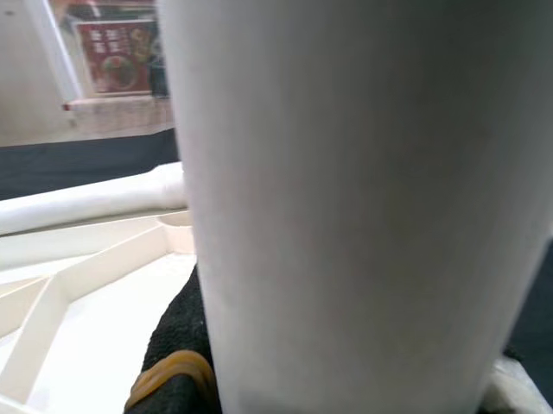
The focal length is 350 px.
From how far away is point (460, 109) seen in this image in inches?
1.57

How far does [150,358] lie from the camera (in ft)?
0.21

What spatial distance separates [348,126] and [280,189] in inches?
0.47

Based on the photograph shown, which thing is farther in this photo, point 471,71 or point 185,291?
point 185,291

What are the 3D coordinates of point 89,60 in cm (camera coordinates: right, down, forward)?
(-45.1, -34.8, 85.0)

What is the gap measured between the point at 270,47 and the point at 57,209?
1.068 feet

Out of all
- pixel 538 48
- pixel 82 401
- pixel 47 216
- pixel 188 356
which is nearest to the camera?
pixel 538 48

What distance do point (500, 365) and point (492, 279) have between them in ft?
0.09

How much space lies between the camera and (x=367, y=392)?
6.1 centimetres

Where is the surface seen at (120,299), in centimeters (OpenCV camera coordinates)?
(-11.9, 7.4, 26.9)

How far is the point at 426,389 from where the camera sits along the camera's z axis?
6.1cm

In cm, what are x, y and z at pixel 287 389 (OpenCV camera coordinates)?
(0.2, 3.3, 6.3)

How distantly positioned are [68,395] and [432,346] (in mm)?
230

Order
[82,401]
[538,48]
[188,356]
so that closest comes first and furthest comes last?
[538,48] < [188,356] < [82,401]

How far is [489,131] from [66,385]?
0.26 meters

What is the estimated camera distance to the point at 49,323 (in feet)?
0.80

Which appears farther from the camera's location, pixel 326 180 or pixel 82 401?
pixel 82 401

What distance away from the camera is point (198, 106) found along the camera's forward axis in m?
0.05

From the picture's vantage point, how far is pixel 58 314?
0.25 meters

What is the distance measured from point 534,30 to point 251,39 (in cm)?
3.1

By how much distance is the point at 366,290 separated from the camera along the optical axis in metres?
0.05

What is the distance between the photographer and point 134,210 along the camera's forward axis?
1.022 feet

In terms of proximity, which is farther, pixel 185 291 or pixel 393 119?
pixel 185 291
